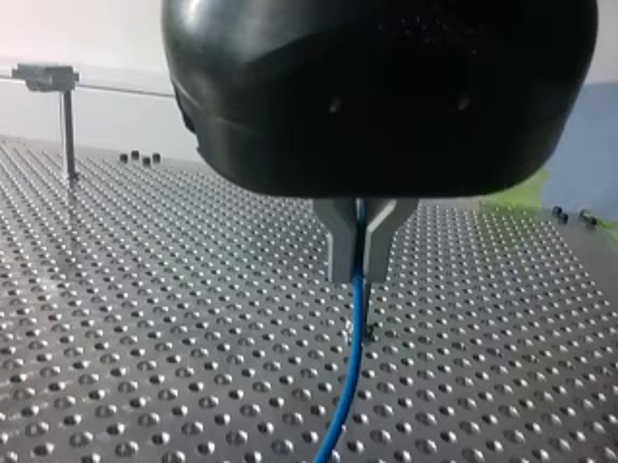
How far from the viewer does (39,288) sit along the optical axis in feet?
1.220

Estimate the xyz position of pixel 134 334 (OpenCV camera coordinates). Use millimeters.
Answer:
(-97, 57, 324)

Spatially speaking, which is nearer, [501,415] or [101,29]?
[501,415]

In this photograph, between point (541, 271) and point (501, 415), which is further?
point (541, 271)

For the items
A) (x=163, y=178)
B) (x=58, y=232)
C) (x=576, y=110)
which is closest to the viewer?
(x=58, y=232)

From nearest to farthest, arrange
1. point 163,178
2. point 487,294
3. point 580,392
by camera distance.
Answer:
point 580,392, point 487,294, point 163,178

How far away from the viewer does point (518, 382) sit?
316 mm

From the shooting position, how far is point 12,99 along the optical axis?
4.249ft

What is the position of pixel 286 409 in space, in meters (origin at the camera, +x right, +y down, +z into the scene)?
(-0.010, 0.083, 0.270)

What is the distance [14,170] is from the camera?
0.640 metres

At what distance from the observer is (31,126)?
130.5 cm

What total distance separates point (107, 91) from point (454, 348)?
1092 mm

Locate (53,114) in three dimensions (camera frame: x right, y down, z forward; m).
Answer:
(-0.554, -0.253, 1.287)

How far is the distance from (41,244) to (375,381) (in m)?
0.281

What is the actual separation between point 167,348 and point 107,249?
0.154m

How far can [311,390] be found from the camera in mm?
287

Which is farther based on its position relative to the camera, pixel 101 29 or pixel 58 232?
pixel 101 29

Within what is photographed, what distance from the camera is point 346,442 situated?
252 millimetres

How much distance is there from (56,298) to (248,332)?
0.122 meters

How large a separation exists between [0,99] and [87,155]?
71.0 centimetres

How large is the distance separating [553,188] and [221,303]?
0.707 meters

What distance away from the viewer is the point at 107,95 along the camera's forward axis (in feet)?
4.088

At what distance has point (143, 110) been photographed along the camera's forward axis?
48.79 inches
